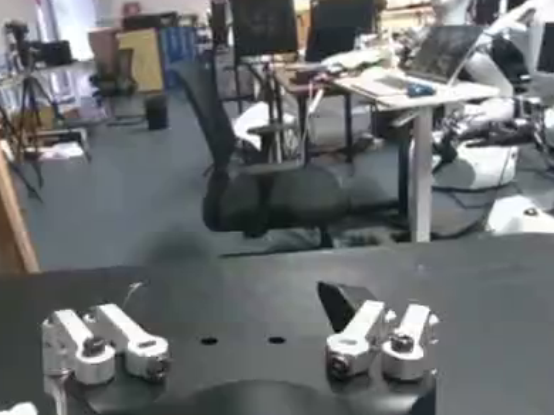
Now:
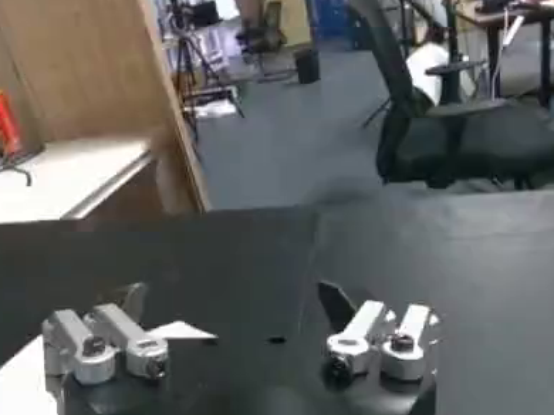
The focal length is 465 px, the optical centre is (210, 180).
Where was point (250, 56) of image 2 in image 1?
[102, 98]
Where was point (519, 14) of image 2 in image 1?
[320, 88]
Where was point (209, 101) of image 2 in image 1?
[56, 142]
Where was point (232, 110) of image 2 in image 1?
[79, 153]
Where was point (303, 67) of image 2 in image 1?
[151, 114]
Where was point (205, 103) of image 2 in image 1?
[51, 144]
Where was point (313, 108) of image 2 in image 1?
[159, 155]
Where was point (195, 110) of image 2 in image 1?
[40, 151]
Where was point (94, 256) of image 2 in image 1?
out of view
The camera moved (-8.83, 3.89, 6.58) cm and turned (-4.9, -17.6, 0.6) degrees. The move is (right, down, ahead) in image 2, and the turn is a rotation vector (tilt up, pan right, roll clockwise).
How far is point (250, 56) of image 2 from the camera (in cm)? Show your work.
Match in image 1: (102, 98)
Lens distortion: small
Without the rotation = (102, 98) rotated by (4.9, 17.6, -0.6) degrees = (245, 59)
Parallax in x = 245 − 250 = -5 px, too small to triangulate
Depth ≈ 639.6 cm
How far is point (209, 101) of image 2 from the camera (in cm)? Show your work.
Match in image 1: (56, 142)
Lens distortion: small
Without the rotation = (56, 142) rotated by (4.9, 17.6, -0.6) degrees = (203, 105)
Parallax in x = 203 − 209 = -6 px, too small to triangulate
Depth ≈ 520.6 cm
